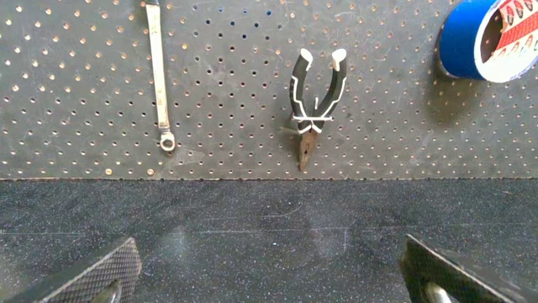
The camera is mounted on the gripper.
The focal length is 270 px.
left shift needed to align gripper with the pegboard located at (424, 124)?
Nope

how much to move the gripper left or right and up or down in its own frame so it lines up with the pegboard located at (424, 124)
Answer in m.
Right 0.203 meters, down 0.058 meters

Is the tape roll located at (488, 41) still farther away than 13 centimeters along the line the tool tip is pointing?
Yep

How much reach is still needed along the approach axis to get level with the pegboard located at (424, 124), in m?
Roughly 0.291 meters

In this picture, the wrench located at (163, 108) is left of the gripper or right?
Left

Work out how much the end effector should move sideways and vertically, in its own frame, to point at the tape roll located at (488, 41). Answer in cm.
Right 24.8 centimeters, up 4.8 centimeters

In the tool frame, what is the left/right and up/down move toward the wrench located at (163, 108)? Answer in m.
Left 0.133 meters, down 0.024 meters

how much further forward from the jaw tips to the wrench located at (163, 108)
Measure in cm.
Roughly 23.3 centimeters

